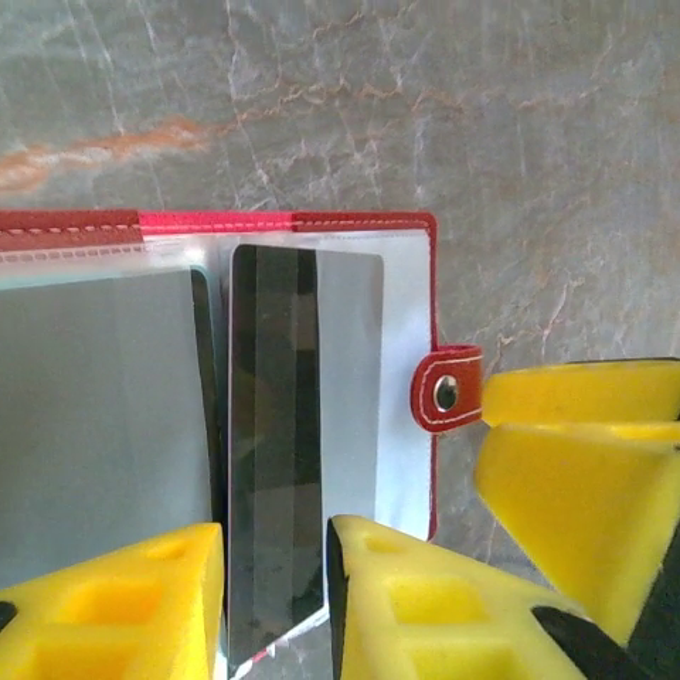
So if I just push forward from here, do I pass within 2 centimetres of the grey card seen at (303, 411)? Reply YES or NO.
YES

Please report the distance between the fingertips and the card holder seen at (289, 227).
Looks like 7.0 centimetres.

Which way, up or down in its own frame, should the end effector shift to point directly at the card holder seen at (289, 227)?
It's up.

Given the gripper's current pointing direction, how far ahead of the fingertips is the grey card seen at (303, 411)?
Still 3.5 centimetres.

